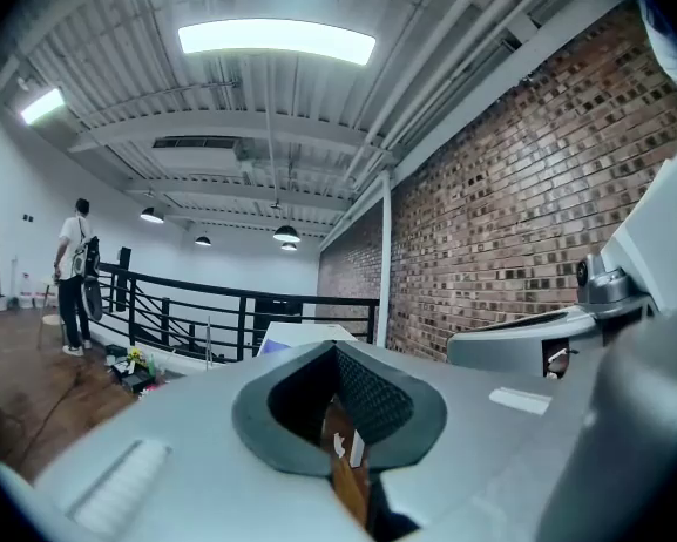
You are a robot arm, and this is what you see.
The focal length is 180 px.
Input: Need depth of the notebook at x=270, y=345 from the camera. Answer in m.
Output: ~0.84 metres
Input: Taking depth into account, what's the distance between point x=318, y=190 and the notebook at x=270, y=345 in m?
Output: ~3.36 metres
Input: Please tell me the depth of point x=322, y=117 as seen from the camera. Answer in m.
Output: ~1.66 metres
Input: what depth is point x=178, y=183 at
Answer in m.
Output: ~2.81 metres
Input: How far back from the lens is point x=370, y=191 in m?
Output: ~2.43 metres
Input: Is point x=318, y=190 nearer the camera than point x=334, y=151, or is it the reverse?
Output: point x=334, y=151
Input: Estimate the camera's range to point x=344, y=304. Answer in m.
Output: ~1.95 metres
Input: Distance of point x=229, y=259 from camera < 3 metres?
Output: no
